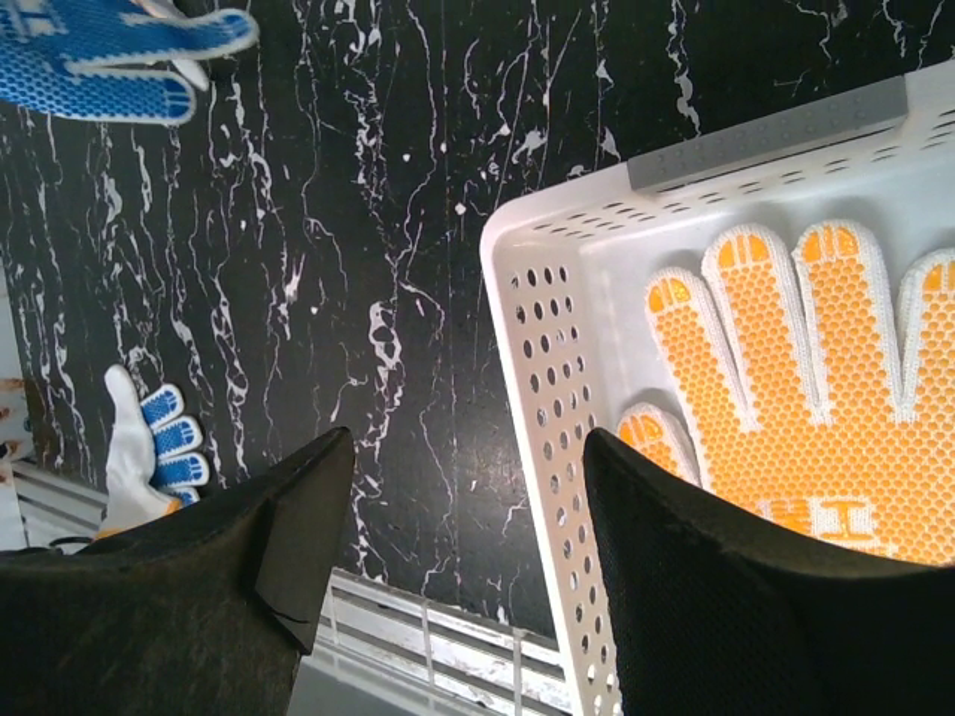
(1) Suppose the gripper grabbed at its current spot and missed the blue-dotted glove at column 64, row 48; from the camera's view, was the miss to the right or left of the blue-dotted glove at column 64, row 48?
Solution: right
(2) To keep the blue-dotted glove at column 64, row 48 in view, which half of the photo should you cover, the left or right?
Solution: right
